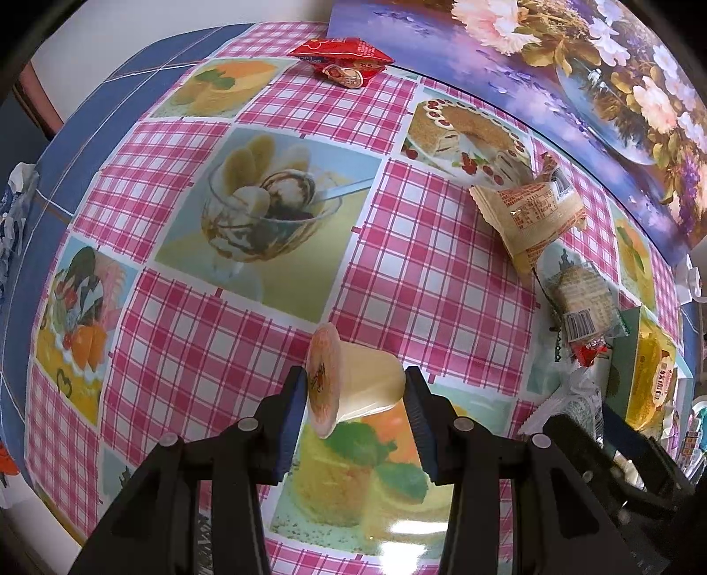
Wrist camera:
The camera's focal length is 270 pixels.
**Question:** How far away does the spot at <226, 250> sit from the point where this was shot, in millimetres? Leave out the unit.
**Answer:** 140

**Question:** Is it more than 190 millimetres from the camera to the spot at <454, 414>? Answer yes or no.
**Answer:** No.

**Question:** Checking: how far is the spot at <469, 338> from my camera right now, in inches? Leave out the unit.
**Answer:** 5.5

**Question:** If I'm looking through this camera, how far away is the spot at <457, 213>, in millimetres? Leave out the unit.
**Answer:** 157

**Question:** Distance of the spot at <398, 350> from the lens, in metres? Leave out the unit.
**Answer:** 0.136

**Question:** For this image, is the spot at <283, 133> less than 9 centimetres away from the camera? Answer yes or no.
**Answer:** No.

